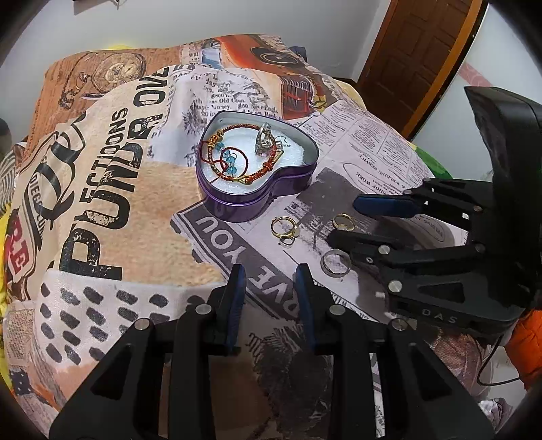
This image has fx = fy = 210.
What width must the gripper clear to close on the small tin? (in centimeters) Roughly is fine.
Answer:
9 centimetres.
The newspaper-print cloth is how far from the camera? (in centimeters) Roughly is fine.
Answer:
10 centimetres.
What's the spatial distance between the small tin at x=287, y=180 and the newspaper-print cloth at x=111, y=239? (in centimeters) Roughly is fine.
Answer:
13 centimetres.
